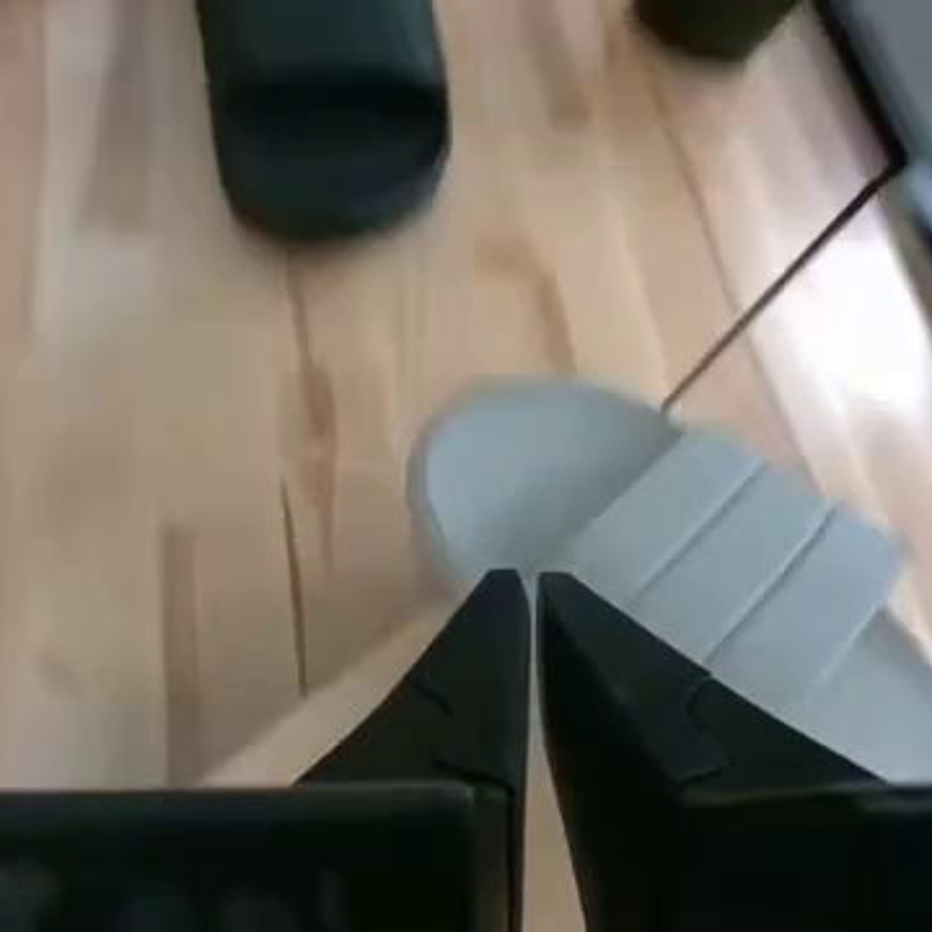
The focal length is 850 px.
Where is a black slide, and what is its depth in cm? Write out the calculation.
Location: (324, 117)
Edges: (213, 121), (449, 121)
Apparent size = 449 - 213 = 236 px
Actual size ≈ 10.1 cm
Depth = focal length × actual size / apparent size = 850 × 10.1 / 236 = 36.4 cm
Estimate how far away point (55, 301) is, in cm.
32.7
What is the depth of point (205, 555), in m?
0.298
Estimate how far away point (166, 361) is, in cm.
32.7
